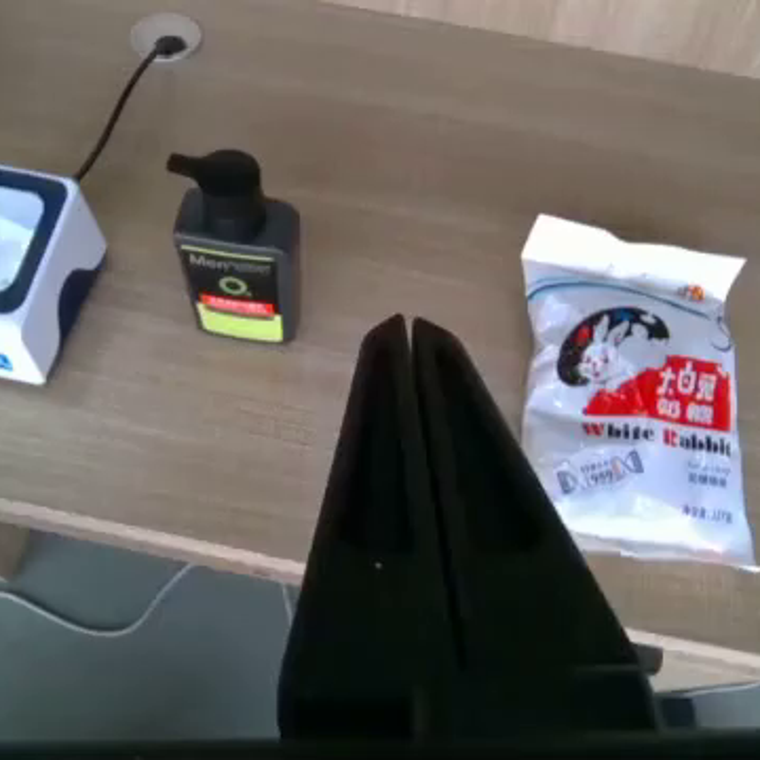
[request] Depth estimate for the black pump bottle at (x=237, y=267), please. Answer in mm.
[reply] 374 millimetres
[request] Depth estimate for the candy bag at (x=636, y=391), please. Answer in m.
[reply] 0.41 metres
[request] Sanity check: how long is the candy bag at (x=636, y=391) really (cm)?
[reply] 20 centimetres
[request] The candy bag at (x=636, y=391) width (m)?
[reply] 0.13 metres
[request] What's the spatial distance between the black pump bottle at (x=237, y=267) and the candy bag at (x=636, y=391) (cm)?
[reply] 25 centimetres
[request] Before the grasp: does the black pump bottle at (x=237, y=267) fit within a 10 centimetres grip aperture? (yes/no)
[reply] yes
